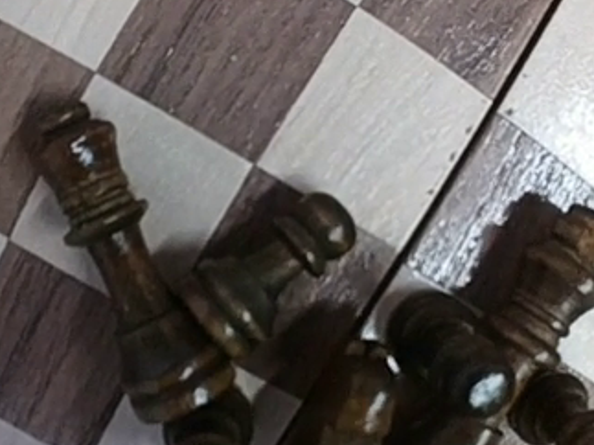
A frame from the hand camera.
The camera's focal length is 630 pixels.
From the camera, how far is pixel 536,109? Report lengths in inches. Around 4.1 inches.
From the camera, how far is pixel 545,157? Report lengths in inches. Around 4.2 inches.
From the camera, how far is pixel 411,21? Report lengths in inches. Around 3.9 inches.
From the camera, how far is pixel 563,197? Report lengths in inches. Around 4.2 inches.
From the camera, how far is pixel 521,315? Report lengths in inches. Around 3.9 inches.
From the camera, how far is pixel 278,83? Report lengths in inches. Around 3.9 inches.
